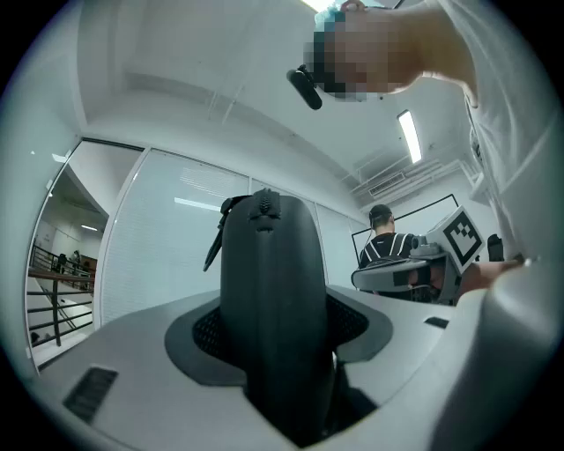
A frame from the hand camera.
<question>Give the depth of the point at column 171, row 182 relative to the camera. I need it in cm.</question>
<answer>89.5 cm</answer>
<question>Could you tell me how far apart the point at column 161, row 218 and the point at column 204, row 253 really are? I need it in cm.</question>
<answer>42.6 cm</answer>
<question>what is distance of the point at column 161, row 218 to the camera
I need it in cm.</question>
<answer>78.5 cm</answer>
